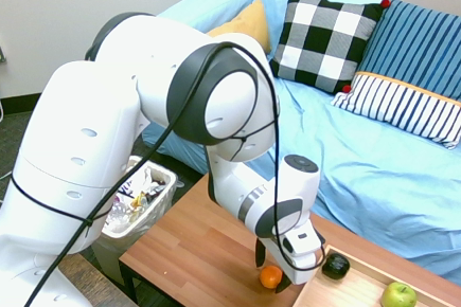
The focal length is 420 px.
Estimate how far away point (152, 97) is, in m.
0.44
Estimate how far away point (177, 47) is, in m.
0.43
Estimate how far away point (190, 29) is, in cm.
45.4
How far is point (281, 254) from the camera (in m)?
0.91
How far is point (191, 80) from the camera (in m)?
0.40
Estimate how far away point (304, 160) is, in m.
0.80
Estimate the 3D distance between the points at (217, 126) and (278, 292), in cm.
65.0
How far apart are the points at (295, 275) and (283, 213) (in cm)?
18.3
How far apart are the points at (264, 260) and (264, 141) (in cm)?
51.3
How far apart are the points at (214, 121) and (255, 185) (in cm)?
38.5
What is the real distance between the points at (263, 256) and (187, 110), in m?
0.68
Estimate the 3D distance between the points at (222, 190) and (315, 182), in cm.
17.5
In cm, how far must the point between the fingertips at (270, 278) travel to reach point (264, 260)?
4.6
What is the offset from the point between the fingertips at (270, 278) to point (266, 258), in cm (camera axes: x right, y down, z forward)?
-0.7, -4.6, 1.5
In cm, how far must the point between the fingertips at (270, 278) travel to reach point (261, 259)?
5.0
